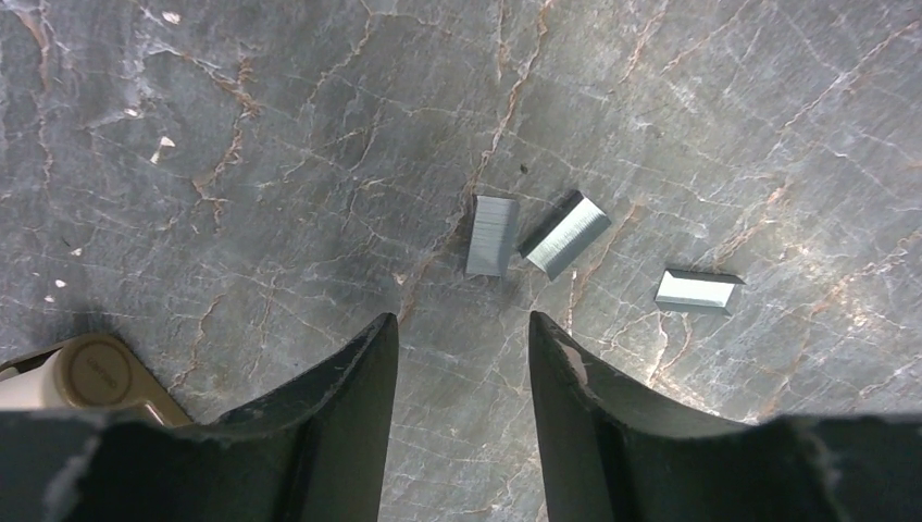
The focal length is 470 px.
[INFO] the grey strip @ [497, 211] grip opening: 0.013 m
[INFO] the grey strip @ [497, 211] distance from lens: 0.141 m
